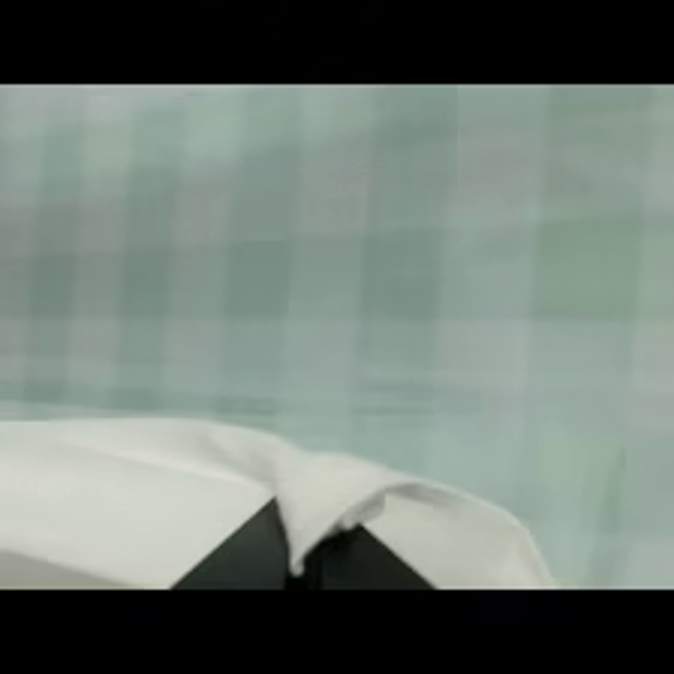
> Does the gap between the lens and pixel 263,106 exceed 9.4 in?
yep
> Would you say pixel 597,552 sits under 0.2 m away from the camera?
nope
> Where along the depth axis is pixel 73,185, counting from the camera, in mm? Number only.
422
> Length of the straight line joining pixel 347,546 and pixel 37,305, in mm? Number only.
341
